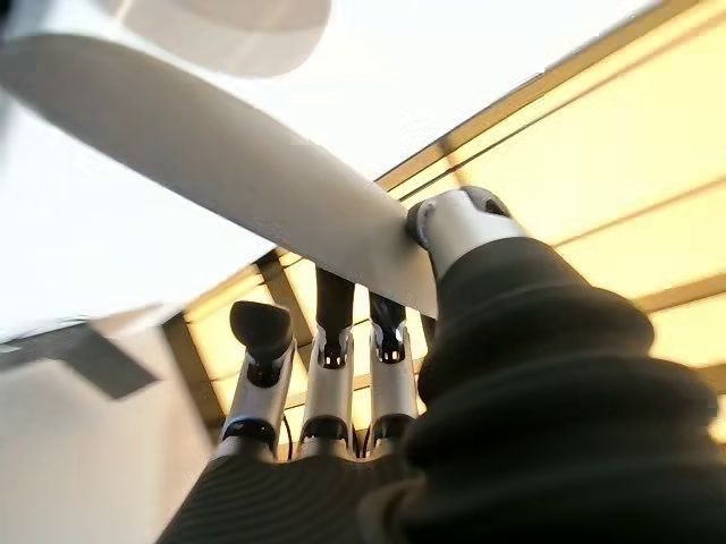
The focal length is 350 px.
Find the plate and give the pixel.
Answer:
(205, 149)

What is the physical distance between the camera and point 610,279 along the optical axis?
58.2cm

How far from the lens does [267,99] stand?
34.5 centimetres

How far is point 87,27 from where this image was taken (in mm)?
202
